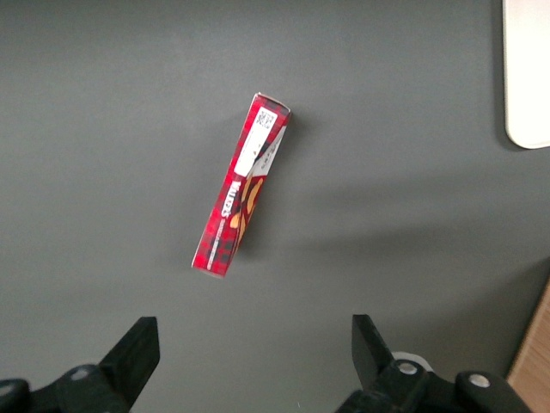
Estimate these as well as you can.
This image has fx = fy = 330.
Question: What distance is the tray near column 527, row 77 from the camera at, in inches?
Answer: 16.2

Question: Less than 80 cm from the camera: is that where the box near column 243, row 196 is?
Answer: Yes

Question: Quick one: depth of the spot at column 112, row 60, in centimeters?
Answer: 43.9

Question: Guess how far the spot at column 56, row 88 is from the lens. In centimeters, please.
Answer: 45.2

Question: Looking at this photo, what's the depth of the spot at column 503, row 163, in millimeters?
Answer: 440

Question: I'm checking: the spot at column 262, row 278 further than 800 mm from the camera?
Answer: No

